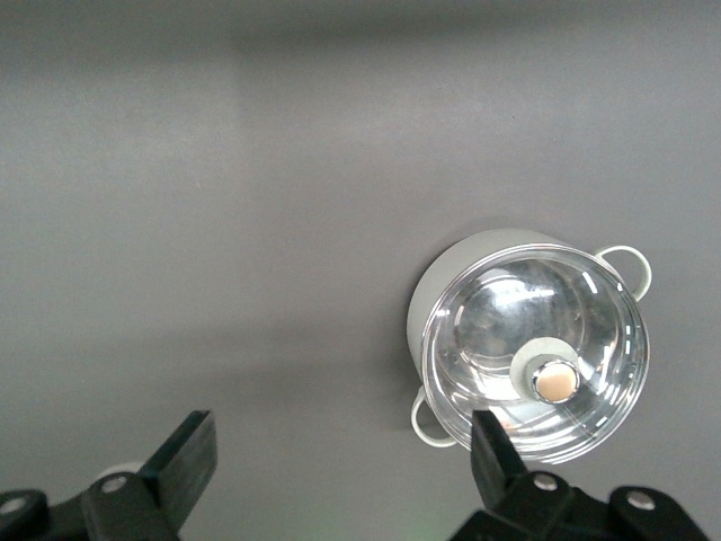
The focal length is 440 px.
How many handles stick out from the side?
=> There are two side handles.
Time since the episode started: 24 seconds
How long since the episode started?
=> It has been 24 seconds since the episode started.
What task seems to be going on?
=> The gripper seems to be reaching toward the lidded pot, perhaps to handle it or its lid.
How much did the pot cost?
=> I can't tell the pot's price from the photo.
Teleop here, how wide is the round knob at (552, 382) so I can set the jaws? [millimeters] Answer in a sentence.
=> Edge to edge, the round knob at (552, 382) spans 40 mm.
